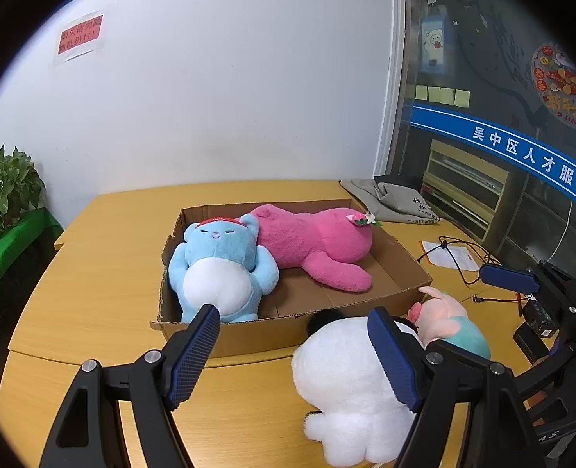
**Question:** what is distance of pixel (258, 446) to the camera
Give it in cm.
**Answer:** Roughly 20.1 cm

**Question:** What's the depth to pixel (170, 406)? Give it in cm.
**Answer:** Roughly 5.6 cm

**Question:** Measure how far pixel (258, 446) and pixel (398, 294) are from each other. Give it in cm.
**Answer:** Roughly 30.0 cm

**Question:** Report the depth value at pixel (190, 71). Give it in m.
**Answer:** Roughly 0.684 m

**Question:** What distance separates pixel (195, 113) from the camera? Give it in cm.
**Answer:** Roughly 77.9 cm

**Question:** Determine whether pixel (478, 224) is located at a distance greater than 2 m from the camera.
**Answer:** Nope

